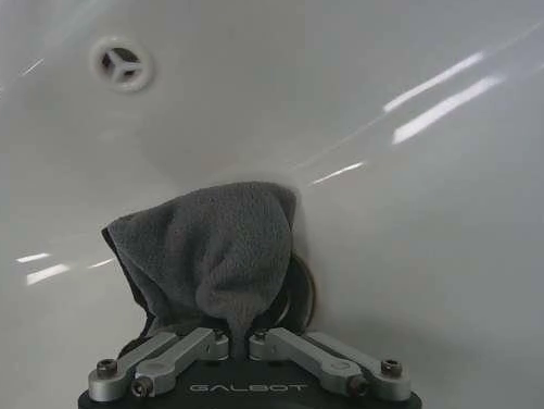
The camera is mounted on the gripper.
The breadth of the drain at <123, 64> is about 3 cm.
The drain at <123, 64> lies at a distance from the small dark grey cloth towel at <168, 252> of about 9 cm.
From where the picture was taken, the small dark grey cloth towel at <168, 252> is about 19 cm away.
